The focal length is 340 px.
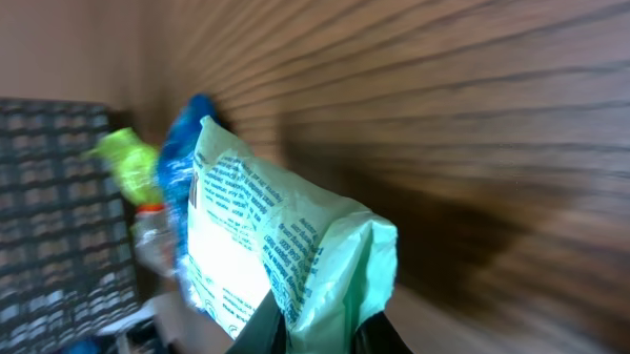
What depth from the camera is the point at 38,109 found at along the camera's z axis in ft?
1.514

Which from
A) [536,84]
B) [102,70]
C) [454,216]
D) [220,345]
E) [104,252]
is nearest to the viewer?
[536,84]

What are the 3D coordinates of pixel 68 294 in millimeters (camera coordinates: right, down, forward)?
(-356, 170, 493)

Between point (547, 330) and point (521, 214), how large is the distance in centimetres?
2.9

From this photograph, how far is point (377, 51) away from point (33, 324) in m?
0.592

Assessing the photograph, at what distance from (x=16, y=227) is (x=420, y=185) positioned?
550 mm

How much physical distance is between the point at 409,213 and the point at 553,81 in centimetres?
5.6

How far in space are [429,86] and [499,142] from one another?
1.03 inches

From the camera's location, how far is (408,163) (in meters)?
0.111

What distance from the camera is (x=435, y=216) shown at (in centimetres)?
10.6

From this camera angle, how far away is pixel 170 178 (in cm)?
24.1

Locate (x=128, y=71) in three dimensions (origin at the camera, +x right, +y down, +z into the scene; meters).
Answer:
(-0.286, -0.162, 0.523)

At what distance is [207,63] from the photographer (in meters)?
0.246

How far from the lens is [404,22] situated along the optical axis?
104mm

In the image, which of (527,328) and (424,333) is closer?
(527,328)

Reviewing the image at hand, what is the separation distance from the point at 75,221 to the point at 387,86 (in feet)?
1.763

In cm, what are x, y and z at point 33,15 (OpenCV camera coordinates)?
(-65.2, -37.5, 79.0)

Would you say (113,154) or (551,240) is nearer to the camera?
(551,240)

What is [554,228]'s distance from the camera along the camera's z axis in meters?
0.079

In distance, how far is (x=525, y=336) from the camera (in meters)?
0.088

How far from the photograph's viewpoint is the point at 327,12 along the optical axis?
0.132m

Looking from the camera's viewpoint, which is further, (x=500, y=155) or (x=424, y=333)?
(x=424, y=333)

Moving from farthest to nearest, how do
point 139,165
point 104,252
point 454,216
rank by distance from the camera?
point 104,252 → point 139,165 → point 454,216
